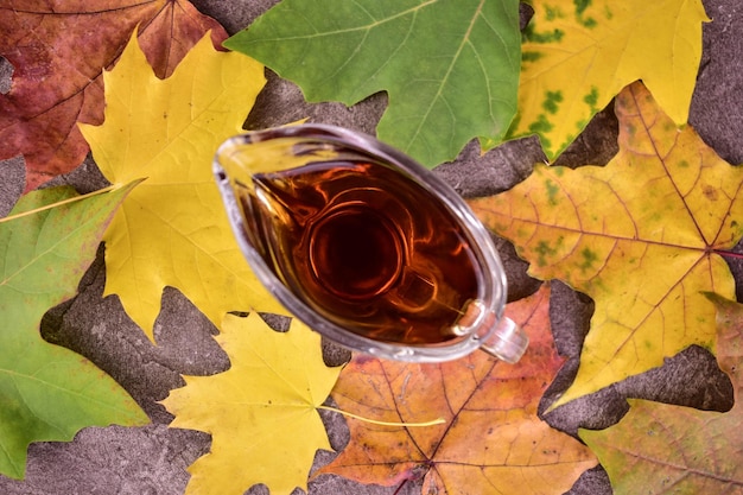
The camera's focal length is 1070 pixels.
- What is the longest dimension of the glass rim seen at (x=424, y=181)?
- ~12.1 cm
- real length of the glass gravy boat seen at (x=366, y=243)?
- ~14.0 cm
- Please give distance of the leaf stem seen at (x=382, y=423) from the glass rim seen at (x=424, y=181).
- ~12.2 cm
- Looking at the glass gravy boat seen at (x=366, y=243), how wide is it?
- ~7.5 cm
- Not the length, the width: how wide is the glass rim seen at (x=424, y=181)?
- ~7.2 cm
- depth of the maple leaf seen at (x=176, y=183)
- ~45.1 cm
